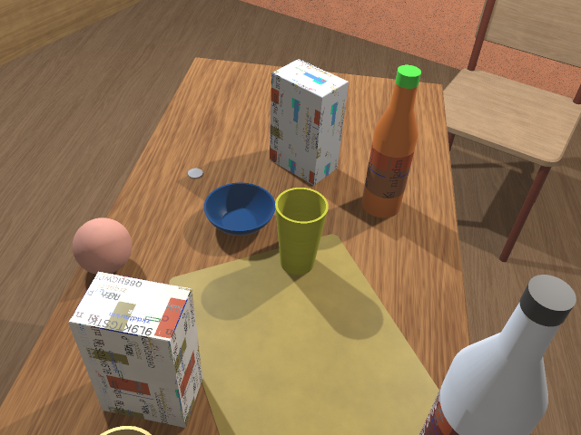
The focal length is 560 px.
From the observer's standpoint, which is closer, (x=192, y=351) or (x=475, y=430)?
(x=475, y=430)

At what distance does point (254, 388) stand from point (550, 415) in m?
1.272

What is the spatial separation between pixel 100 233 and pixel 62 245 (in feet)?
4.534

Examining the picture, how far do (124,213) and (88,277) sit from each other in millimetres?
127

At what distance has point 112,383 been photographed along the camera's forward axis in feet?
1.830

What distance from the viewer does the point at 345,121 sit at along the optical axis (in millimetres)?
1032

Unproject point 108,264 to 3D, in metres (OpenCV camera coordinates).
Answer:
(-0.230, 0.059, 0.704)

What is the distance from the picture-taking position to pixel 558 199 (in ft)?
7.409

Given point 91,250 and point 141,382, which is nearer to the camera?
point 141,382

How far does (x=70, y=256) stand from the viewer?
1923mm

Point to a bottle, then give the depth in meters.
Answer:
(393, 148), 0.759 meters

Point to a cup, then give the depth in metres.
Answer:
(300, 234), 0.691 metres

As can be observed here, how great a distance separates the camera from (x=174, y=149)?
3.108 ft

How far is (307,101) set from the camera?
808mm

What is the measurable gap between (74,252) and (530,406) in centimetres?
54.6

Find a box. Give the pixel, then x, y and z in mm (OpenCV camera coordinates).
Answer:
(307,120), at (25, -145, 827)

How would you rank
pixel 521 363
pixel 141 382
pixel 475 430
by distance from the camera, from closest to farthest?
pixel 521 363 → pixel 475 430 → pixel 141 382

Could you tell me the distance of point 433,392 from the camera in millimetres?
639

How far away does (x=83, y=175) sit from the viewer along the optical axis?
223.5 cm

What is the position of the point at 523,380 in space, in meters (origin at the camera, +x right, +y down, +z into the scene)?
(0.167, 0.117, 0.401)
